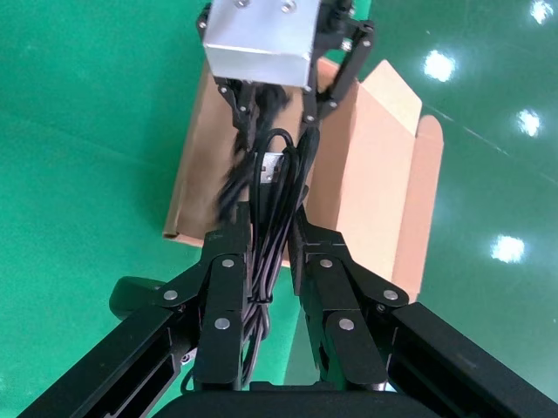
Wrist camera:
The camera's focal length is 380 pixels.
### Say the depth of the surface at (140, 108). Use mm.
Maybe 395 mm.

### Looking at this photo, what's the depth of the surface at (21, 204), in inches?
About 13.2 in.

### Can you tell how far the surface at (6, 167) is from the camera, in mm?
I'd estimate 330 mm.

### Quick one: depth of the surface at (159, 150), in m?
Looks like 0.404 m.

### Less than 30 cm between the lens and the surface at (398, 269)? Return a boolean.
False

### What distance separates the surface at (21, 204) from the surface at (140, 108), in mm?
It comes to 151 mm.

